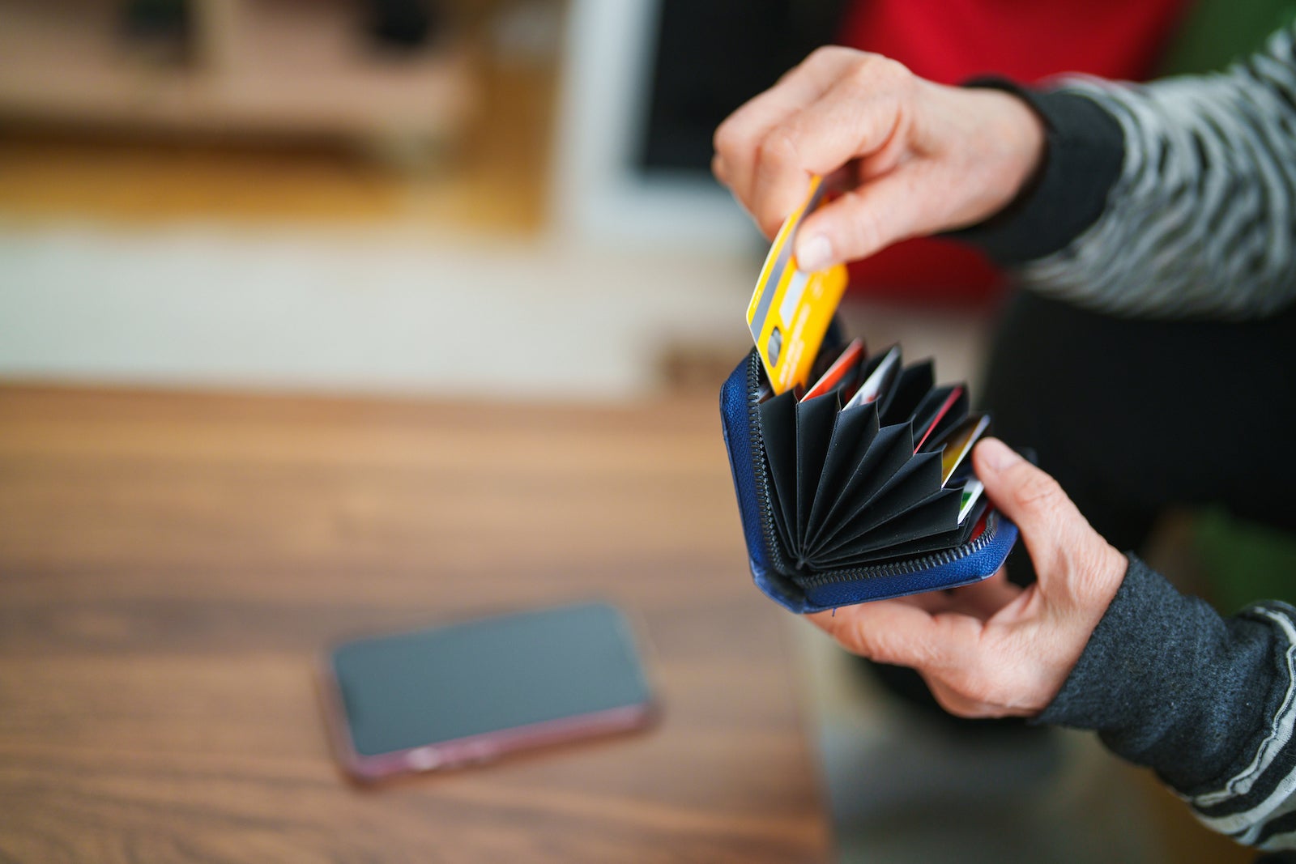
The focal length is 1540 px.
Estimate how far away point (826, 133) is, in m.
0.573
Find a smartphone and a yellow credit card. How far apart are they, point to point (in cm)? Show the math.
Smartphone: at (483, 688), depth ≈ 68.3 cm
Yellow credit card: at (794, 304), depth ≈ 55.3 cm
Gap across the image ≈ 20.3 cm
Depth gap = 68.3 − 55.3 = 13.0 cm
Straight-line distance = √(gap across the image² + depth gap²) = √(20.3² + 13.0²) = 24.1 cm
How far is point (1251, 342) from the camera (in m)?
0.739
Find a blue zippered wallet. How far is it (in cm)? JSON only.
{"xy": [855, 490], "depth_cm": 53.0}
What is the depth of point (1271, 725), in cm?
53.8
